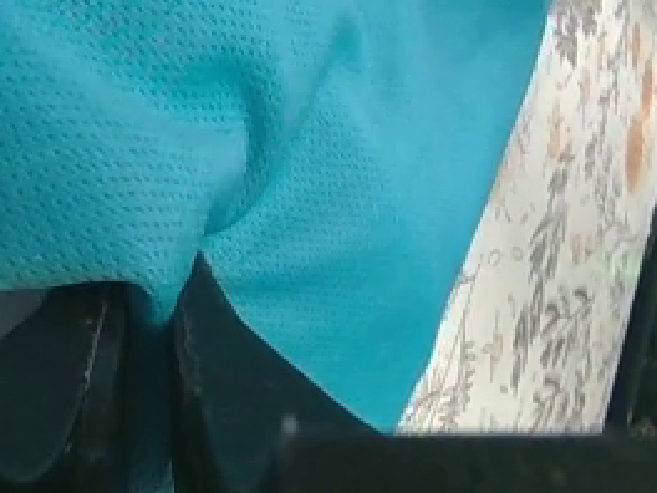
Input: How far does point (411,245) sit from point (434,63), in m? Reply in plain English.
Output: Taking depth into account, point (434,63) and point (411,245) are 0.04 m apart.
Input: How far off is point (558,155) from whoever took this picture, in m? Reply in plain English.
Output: Measured from the camera, point (558,155) is 0.41 m away.
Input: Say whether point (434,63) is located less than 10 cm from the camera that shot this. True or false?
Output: false
